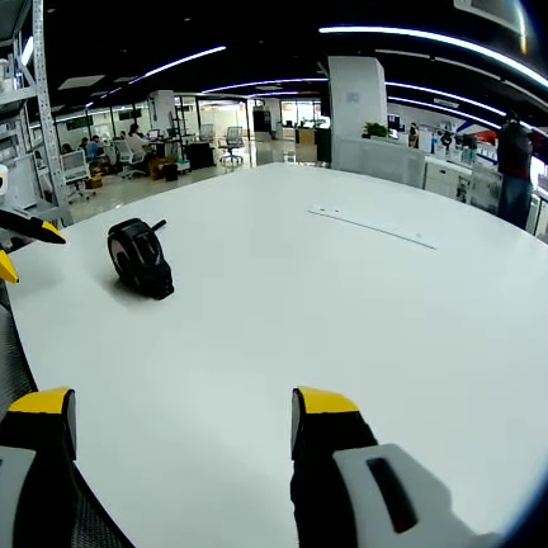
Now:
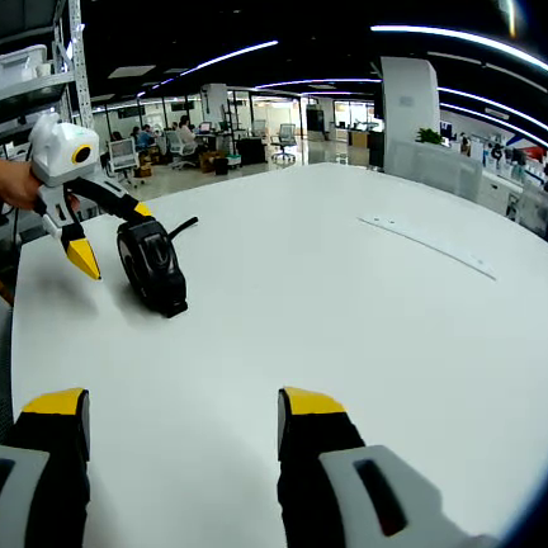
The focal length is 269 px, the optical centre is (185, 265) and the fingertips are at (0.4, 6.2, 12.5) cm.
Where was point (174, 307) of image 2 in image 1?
[165, 290]
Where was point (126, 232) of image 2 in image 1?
[118, 232]
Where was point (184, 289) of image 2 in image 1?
[170, 276]
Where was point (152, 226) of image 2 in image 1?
[141, 225]
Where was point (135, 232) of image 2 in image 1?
[127, 232]
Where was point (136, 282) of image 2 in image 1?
[128, 274]
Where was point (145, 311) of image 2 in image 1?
[138, 297]
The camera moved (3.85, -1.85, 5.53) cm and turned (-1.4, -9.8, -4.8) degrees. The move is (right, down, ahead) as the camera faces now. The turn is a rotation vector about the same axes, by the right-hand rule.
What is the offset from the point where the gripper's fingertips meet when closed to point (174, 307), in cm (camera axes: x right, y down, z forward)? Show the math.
Match in image 1: (165, 290)
Lens distortion: small
With the camera's turn undone = (165, 290) rotated by (1.4, 9.8, 4.8) degrees = (209, 284)
Parallax in x = 209 - 174 = 35 px
Pixels from centre = 209 - 185 = 24 px
Depth = (focal length * move right - pixels from centre * move ahead) / parallax = (269 * 3.85 - 24 * 5.53) / 35 = (1035.65 - 132.72) / 35 = 902.93 / 35 = 25.8 cm
Right of the camera = (x - centre x) * depth / focal length = (174 - 185) * 25.8 / 269 = -1.1 cm
Down from the camera = (y - centre y) * depth / focal length = (307 - 265) * 25.8 / 269 = 4.0 cm
From the fingertips = (right, down, depth) - fingertips = (-1.1, 4.0, 25.8) - (0.4, 6.2, 12.5) = (-1.5, -2.2, 13.3) cm
Is that point where the fingertips would close? no
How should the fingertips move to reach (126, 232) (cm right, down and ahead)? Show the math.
Match in image 1: (118, 232)
Lens distortion: small
With the camera's turn undone = (118, 232) rotated by (1.4, 9.8, 4.8) degrees = (168, 223)
Parallax in x = 168 - 126 = 42 px
Pixels from centre = 168 - 185 = -17 px
Depth = (focal length * move right - pixels from centre * move ahead) / parallax = (269 * 3.85 - (-17) * 5.53) / 42 = (1035.65 - (-94.01)) / 42 = 1129.66 / 42 = 26.9 cm
Right of the camera ≈ -6.1 cm
Down from the camera ≈ -3.3 cm
From the fingertips = (right, down, depth) - fingertips = (-6.1, -3.3, 26.9) - (0.4, 6.2, 12.5) = (-6.5, -9.5, 14.4) cm
Is that point where the fingertips would close? no
